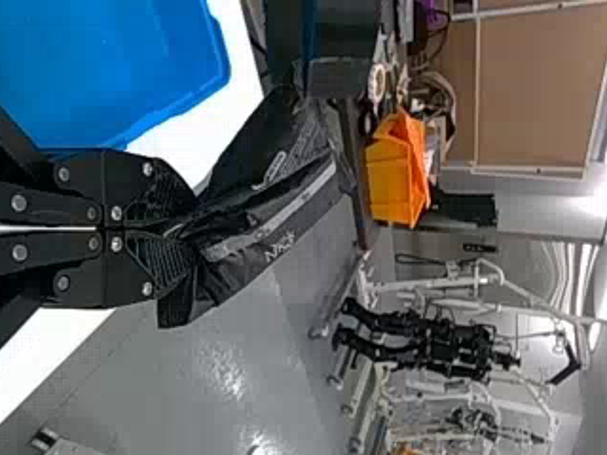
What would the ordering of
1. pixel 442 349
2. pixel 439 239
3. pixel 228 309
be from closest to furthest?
1. pixel 228 309
2. pixel 442 349
3. pixel 439 239

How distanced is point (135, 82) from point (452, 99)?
10.072ft

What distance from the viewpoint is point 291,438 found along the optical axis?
2806mm

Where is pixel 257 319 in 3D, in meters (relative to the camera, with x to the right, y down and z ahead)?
(-0.258, 0.516, 2.331)

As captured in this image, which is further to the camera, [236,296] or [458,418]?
[458,418]

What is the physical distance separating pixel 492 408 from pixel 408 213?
3646mm

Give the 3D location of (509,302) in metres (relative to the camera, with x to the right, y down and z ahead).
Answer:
(2.432, 0.886, 4.721)

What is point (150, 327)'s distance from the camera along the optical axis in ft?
5.465

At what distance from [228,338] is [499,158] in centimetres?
278.5

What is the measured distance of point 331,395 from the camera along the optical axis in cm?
341.6

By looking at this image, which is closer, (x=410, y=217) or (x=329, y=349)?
(x=410, y=217)

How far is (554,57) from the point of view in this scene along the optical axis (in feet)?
9.523

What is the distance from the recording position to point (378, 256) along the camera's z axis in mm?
4151

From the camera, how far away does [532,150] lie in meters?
3.361

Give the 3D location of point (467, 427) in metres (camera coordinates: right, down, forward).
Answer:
(1.526, 1.864, 3.733)

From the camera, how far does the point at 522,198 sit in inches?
183.07

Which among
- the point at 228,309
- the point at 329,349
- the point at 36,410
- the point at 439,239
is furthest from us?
the point at 439,239

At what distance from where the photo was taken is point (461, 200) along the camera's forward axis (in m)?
5.214

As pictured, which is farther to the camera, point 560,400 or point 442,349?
point 560,400

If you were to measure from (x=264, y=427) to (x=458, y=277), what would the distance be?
207.4cm

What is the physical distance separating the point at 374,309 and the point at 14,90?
399.0 centimetres

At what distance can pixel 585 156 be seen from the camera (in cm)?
320.2

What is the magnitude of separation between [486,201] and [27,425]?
5.019m
